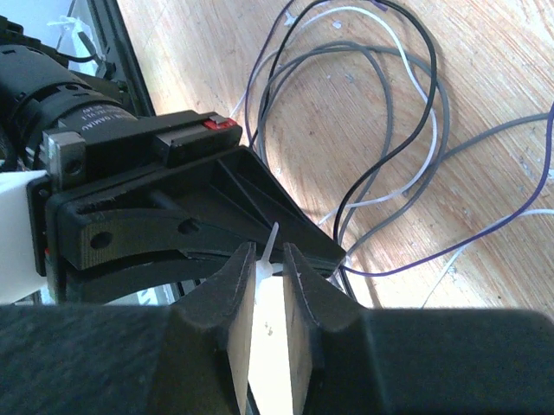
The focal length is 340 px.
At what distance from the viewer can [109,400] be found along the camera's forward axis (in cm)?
2.9

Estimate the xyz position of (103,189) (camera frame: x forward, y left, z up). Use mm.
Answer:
(124, 65, 7)

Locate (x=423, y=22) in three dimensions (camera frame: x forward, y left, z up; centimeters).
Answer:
(18.5, -7.9, 10.3)

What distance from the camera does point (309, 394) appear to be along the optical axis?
0.212 ft

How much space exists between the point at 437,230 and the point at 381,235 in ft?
0.10

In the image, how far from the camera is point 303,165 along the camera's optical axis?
23.9 cm

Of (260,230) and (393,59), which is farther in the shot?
(393,59)

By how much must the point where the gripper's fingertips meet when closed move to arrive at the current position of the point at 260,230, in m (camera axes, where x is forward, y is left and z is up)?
(0.012, 0.003, 0.008)

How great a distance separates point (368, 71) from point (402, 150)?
5.5 centimetres

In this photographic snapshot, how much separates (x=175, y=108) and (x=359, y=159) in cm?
22.6

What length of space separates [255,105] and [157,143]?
0.468ft

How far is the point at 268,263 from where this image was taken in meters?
0.16

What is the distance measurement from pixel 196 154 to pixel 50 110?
68 millimetres

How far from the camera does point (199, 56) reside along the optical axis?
1.068 ft

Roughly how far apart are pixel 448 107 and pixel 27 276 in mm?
208

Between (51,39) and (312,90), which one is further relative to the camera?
(51,39)

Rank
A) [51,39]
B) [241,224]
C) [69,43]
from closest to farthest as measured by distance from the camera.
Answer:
[241,224], [69,43], [51,39]

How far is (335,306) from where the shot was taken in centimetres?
7.9

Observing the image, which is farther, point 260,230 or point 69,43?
point 69,43

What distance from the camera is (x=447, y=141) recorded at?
0.577ft

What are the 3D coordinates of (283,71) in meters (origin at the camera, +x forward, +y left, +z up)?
(0.253, -0.003, 0.103)

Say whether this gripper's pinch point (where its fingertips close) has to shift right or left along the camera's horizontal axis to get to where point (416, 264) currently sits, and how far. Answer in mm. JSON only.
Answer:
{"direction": "right", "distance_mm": 81}

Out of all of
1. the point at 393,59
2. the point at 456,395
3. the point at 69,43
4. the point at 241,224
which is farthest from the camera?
the point at 69,43

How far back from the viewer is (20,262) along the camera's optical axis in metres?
0.13

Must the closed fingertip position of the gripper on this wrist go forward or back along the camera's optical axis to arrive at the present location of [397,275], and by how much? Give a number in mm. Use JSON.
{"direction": "forward", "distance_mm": 44}

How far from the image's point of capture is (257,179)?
183 millimetres

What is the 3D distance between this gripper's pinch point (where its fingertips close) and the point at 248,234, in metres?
0.01
